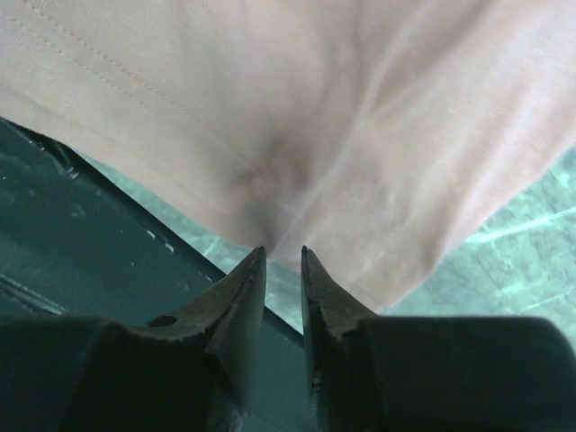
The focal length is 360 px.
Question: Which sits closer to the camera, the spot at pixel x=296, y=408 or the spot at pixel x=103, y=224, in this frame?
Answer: the spot at pixel x=103, y=224

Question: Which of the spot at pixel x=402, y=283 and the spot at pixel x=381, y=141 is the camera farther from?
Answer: the spot at pixel x=402, y=283

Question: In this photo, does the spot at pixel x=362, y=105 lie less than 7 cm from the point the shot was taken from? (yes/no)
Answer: no

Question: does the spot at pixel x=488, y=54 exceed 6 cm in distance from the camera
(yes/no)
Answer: yes

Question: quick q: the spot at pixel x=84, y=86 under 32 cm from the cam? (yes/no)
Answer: yes

